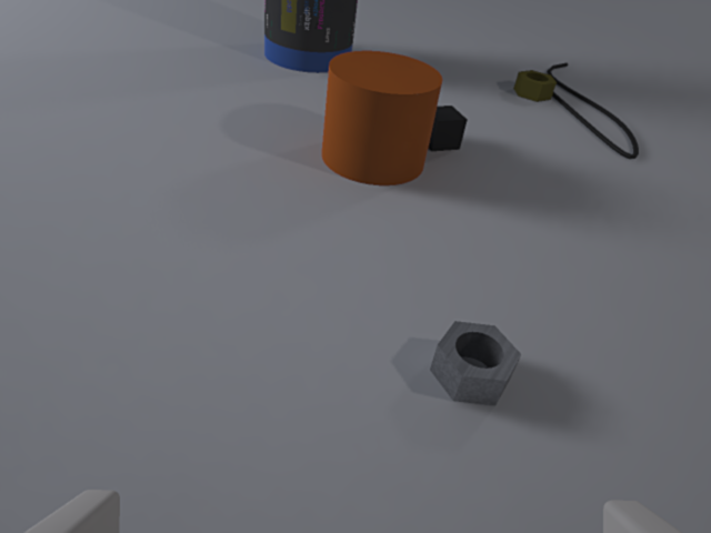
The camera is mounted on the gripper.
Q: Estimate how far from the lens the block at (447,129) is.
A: 329 mm
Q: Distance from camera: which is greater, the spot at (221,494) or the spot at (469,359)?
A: the spot at (469,359)
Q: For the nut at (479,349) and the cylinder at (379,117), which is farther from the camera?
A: the cylinder
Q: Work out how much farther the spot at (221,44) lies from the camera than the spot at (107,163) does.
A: 151 mm
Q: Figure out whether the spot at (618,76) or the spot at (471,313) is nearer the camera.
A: the spot at (471,313)
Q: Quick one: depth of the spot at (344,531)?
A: 154 mm
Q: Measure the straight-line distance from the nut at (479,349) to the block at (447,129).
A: 167 mm
